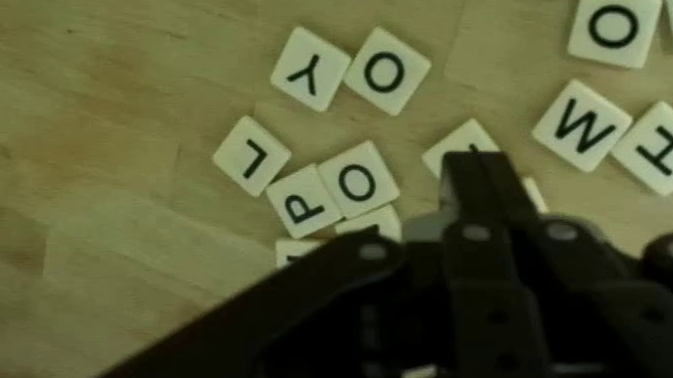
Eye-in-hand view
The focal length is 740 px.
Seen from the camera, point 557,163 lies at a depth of 20.1 centimeters.
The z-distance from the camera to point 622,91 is 18.9 centimeters.
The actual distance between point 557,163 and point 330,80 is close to 6.7 centimeters.
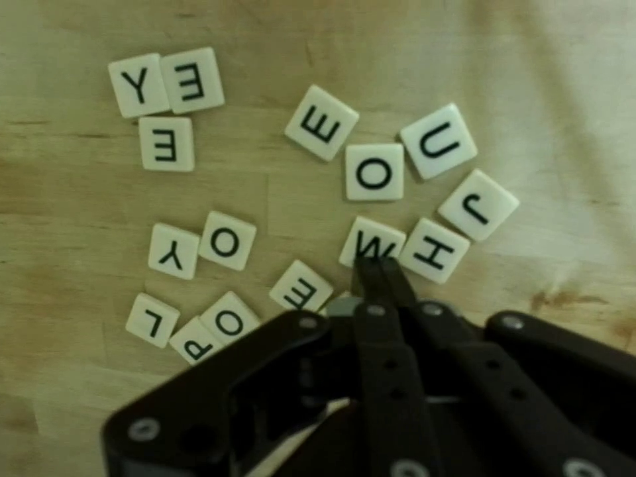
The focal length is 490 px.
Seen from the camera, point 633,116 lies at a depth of 15.3 centimeters.
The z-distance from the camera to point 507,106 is 15.6 centimeters.
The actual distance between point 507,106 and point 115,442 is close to 14.2 centimeters.
